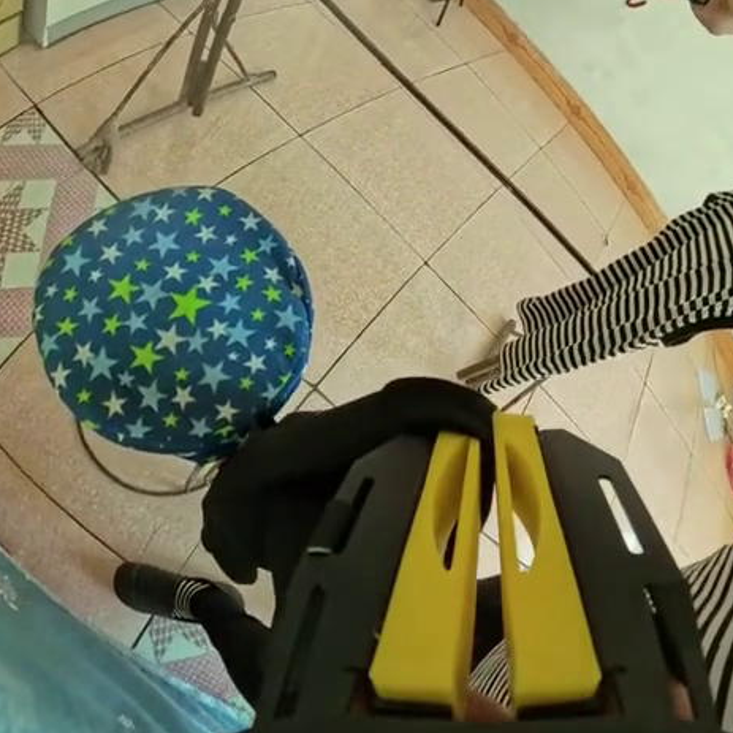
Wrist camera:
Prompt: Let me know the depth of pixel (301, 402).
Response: 139 cm

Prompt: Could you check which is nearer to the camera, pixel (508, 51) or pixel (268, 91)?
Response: Pixel (268, 91)

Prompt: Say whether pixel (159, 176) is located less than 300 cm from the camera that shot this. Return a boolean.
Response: True

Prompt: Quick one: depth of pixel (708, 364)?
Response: 309 cm

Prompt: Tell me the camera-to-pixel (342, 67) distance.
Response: 190 cm

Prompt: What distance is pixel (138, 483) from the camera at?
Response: 109 cm

